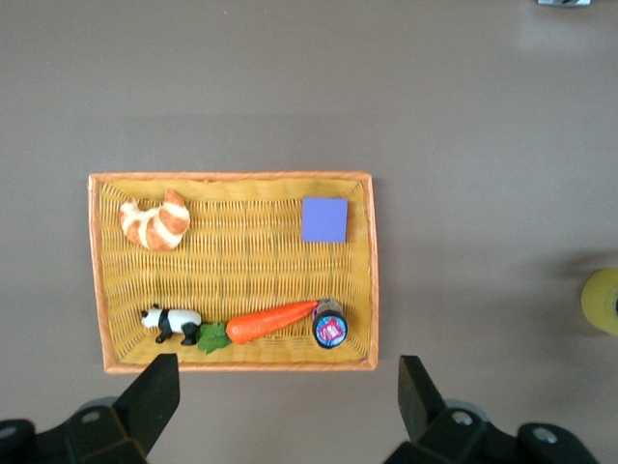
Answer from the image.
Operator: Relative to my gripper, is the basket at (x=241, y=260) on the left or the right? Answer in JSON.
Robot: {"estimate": "left"}
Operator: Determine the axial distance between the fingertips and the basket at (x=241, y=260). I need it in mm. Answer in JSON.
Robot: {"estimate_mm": 419}
